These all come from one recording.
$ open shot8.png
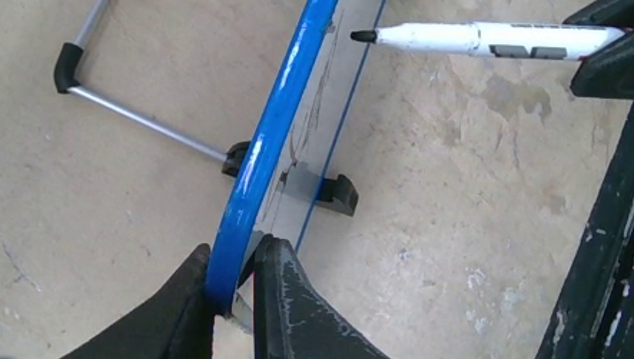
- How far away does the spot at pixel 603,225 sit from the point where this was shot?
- 0.396 metres.
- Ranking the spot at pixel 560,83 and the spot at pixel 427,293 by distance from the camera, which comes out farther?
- The spot at pixel 560,83.
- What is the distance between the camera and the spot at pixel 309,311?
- 0.100 metres.
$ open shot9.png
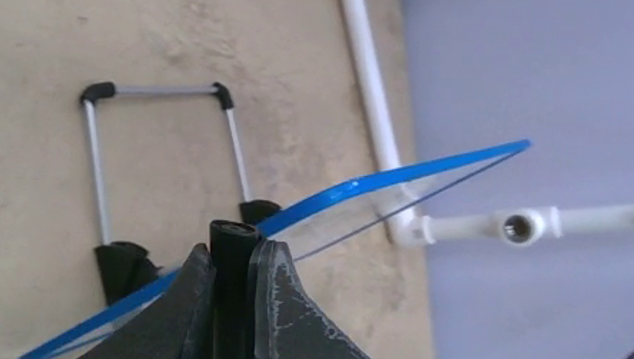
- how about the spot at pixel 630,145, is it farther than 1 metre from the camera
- No.
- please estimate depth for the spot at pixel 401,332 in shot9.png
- 0.724 metres.
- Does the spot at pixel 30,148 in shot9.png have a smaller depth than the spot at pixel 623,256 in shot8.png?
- Yes.
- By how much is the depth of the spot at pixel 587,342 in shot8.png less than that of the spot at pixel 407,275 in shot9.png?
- 0.388 metres.
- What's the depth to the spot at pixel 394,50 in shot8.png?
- 0.375 metres.
